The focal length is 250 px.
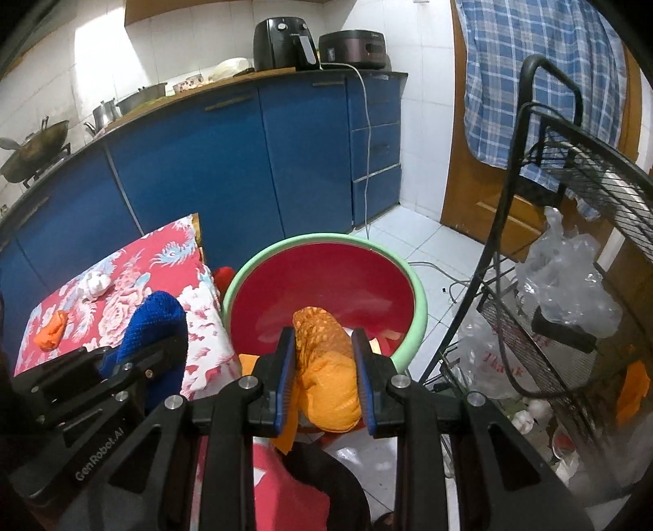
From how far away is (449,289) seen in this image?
933 mm

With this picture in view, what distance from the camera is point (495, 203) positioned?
918mm

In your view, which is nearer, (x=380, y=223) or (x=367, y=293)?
(x=367, y=293)

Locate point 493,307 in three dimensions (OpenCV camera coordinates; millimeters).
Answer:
(214, 46, 261)

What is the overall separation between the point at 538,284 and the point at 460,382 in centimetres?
25.3

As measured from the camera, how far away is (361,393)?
82 millimetres

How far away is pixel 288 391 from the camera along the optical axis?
0.086 meters

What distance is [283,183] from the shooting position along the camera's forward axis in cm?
83.2

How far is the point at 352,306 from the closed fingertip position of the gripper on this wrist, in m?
0.315

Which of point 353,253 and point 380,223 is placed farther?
point 380,223

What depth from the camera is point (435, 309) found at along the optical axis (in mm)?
875

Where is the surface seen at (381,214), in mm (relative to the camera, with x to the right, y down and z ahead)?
(316, -309, 1331)

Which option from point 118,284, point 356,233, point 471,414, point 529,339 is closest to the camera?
point 471,414

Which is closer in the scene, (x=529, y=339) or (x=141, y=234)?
(x=529, y=339)

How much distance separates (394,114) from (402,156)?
25.0 cm

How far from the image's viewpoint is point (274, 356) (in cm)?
9.2

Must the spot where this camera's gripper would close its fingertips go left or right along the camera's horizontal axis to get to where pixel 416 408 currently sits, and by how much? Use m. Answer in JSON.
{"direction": "right", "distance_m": 0.027}

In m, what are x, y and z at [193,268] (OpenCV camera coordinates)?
(-0.177, -0.003, 0.307)

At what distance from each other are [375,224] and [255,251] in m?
0.673

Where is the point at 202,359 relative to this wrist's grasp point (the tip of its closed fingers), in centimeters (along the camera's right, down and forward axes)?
(-11.6, 4.8, 7.9)

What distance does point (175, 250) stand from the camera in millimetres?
345

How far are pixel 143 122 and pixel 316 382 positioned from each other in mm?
699

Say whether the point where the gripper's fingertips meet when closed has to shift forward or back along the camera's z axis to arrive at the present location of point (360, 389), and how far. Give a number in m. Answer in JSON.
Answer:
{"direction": "back", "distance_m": 0.043}

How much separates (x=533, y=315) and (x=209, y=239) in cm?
82.7

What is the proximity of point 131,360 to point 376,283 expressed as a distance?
12.87 inches

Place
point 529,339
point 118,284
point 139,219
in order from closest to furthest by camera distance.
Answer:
point 529,339 → point 118,284 → point 139,219

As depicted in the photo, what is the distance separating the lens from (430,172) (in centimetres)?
113.2
